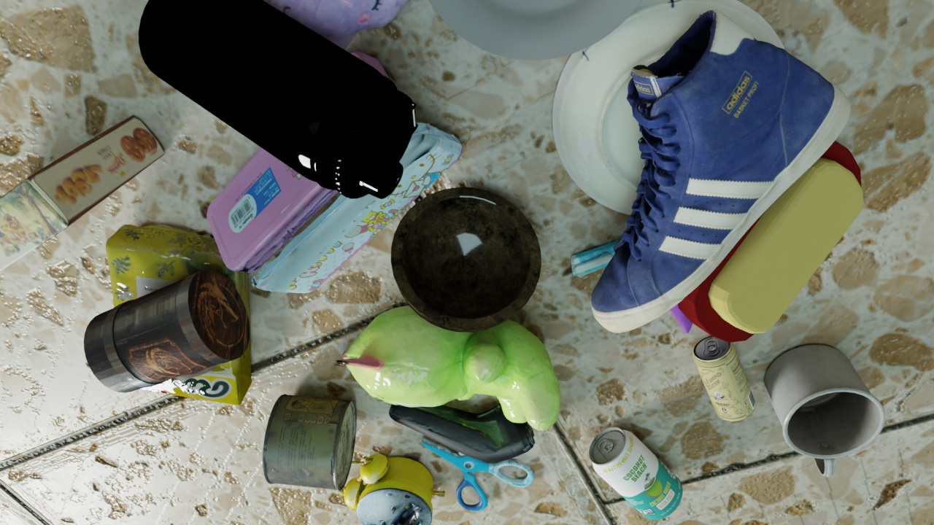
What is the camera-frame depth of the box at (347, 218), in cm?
56.5
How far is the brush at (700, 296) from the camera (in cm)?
51.7
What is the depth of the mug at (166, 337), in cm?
58.9
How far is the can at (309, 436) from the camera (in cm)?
68.3
